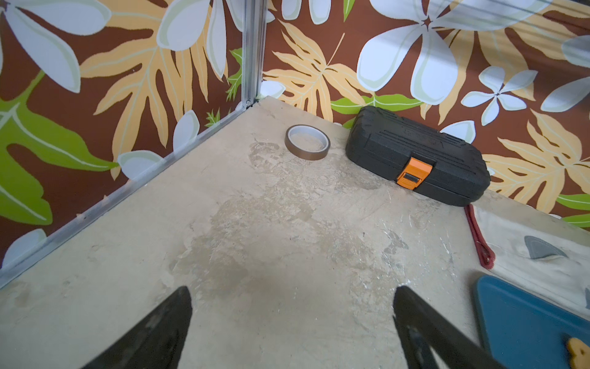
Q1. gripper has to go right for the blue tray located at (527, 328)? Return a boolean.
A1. True

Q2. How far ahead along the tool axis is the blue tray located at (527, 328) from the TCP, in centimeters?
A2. 8.5 cm.

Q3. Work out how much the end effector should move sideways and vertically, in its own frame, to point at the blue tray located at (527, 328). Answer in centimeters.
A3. Right 28.4 cm, down 17.3 cm.

